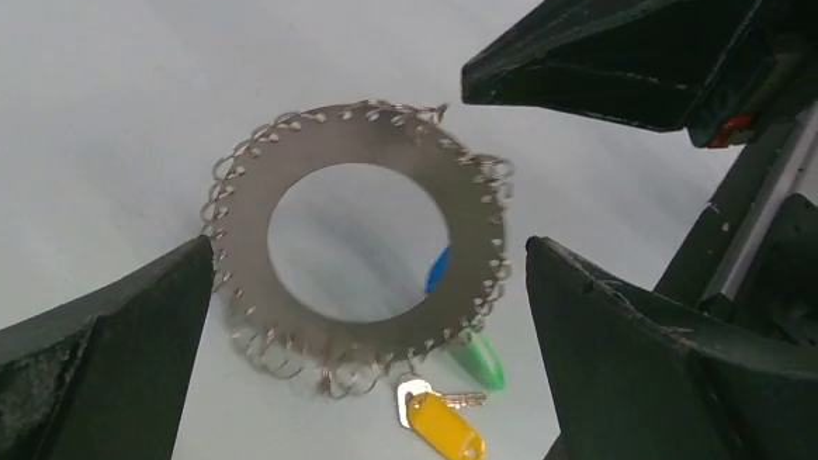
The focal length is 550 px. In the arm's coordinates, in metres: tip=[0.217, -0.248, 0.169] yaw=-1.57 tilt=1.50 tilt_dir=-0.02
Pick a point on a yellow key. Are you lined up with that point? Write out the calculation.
Yellow key: at (435, 422)
Going straight down, the gripper lands at: (273, 396)
Offset right in the picture ≈ 0.087 m
Offset up in the picture ≈ -0.008 m
Picture right, in the arm's axes = (cos(yaw), sin(yaw)) = (cos(-1.57), sin(-1.57)) = (0.001, -1.000)
Picture up, in the arm's axes = (-sin(yaw), cos(yaw)) = (1.000, 0.001)
Move = offset right · picture right + offset up · picture up = 0.087 · (0.001, -1.000) + (-0.008) · (1.000, 0.001) = (-0.008, -0.087) m
New position = tip + move = (0.217, -0.248) + (-0.008, -0.087) = (0.209, -0.335) m
Distance to move = √((-0.008)² + (-0.087)²) = 0.087 m
Lined up (within 0.02 m)? 0.087 ≥ 0.02, so no
